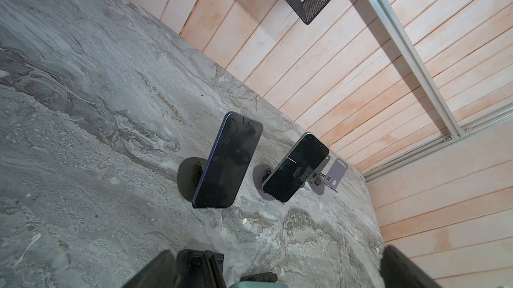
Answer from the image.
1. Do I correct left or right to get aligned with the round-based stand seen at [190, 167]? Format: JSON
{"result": "left"}
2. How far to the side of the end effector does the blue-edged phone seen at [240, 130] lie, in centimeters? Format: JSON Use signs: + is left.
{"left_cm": 5.6}
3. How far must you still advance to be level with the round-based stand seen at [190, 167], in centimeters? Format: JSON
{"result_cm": 24.3}
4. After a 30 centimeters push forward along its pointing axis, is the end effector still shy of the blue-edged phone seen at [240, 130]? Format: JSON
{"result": false}
